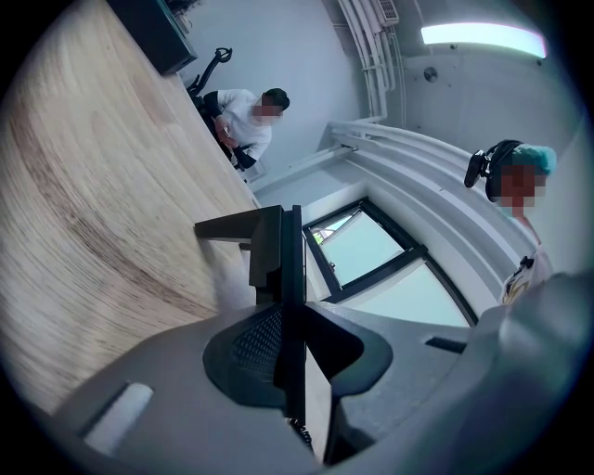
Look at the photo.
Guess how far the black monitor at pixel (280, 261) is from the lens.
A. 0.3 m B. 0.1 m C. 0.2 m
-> B
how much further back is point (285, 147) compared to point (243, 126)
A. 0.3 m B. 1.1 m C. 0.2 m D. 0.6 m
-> B
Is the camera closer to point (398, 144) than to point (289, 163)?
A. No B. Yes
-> B
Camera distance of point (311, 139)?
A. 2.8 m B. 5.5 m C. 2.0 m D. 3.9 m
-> C
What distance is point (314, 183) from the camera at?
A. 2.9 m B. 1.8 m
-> B
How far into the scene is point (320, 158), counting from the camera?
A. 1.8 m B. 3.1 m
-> A
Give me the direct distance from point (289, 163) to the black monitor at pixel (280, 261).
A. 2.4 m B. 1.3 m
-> A
